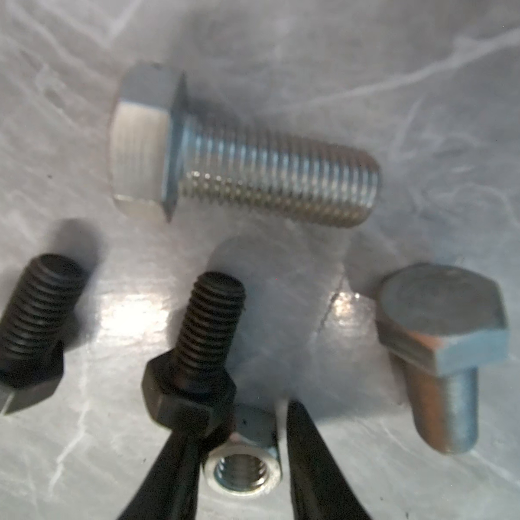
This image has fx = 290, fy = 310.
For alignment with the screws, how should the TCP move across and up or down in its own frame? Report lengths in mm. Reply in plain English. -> Just 1 millimetre right and 78 millimetres up.
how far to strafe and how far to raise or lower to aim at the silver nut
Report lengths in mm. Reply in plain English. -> About 0 millimetres right and 6 millimetres down.
